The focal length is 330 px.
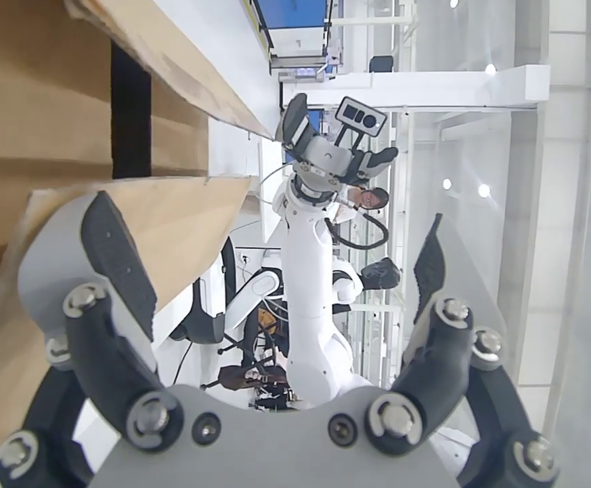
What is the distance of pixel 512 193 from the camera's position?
5710 mm

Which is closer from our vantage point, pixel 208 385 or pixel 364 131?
pixel 364 131

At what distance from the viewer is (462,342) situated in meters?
0.080

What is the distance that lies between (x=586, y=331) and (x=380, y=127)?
6354mm

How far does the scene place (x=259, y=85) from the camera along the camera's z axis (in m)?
4.776

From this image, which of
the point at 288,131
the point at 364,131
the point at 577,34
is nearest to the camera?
the point at 288,131

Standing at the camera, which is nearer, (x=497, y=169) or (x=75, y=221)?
(x=75, y=221)

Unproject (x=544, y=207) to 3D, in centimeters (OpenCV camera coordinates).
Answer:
(392.3, -57.4, 516.0)

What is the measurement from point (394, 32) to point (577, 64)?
9.670 ft

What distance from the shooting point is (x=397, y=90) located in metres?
5.435

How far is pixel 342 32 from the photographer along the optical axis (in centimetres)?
579.8

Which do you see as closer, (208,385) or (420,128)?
(208,385)

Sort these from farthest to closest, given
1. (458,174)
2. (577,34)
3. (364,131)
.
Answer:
(458,174), (577,34), (364,131)

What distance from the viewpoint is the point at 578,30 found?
444.3 cm

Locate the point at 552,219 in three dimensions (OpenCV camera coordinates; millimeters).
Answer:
(4047, -382, 5185)

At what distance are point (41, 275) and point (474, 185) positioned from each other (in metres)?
7.091

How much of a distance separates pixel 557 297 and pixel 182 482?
6857 millimetres

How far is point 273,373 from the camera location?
274.4 centimetres

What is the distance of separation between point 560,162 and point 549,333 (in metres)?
2.755

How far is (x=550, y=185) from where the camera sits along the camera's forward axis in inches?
200.09

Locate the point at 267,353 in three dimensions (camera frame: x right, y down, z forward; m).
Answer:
(-0.249, 0.972, 3.018)

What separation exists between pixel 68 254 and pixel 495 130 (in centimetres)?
710.6

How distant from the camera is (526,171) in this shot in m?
5.429
